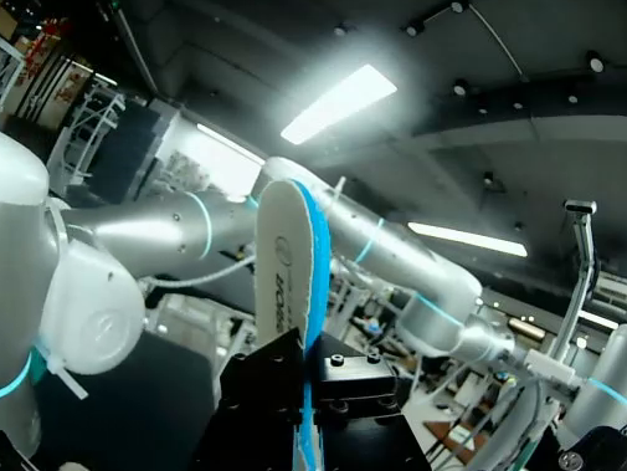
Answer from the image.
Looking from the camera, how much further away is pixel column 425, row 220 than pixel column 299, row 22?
about 2.4 m
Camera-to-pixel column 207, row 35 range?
about 2.5 m
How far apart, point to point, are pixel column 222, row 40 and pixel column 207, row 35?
about 0.3 m
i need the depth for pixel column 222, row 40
about 2.5 m
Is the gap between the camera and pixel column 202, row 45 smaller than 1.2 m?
no
